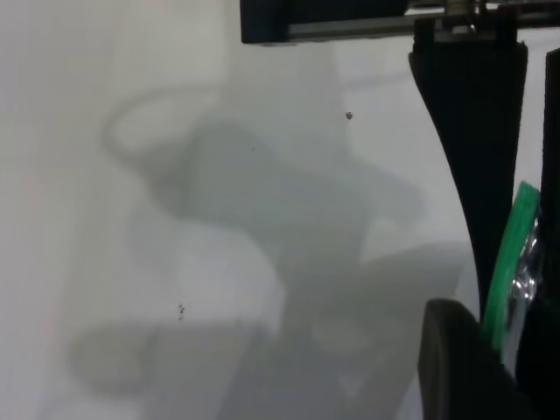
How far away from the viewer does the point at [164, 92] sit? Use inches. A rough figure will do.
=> 11 inches
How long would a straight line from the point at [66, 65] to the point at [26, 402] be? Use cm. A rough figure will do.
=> 16 centimetres
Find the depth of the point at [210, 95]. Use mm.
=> 288 millimetres
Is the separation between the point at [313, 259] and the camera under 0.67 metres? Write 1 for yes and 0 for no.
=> 1
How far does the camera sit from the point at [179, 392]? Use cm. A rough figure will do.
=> 26 centimetres
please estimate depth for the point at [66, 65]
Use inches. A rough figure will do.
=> 11 inches
